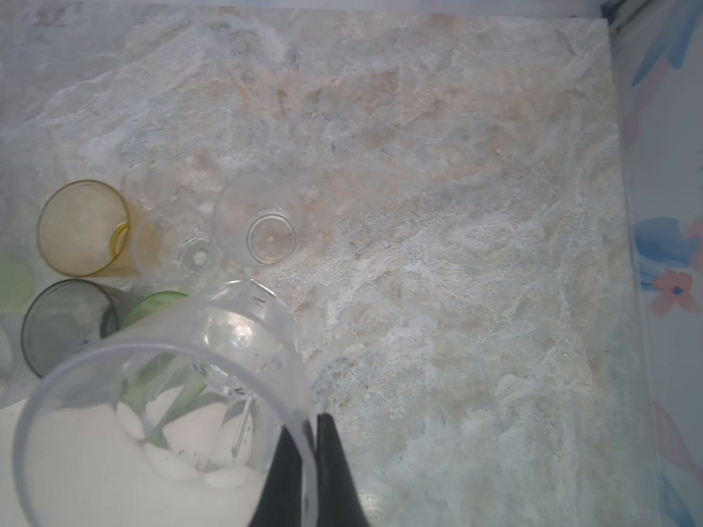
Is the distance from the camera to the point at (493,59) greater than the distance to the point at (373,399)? Yes.
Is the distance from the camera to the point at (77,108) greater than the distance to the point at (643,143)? No.
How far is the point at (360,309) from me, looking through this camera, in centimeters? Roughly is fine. 31 centimetres.
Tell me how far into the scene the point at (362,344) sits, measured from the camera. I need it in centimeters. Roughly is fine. 30 centimetres.
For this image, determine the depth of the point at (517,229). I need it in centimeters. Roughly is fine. 34 centimetres.
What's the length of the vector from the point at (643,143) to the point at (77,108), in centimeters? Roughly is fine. 65 centimetres.
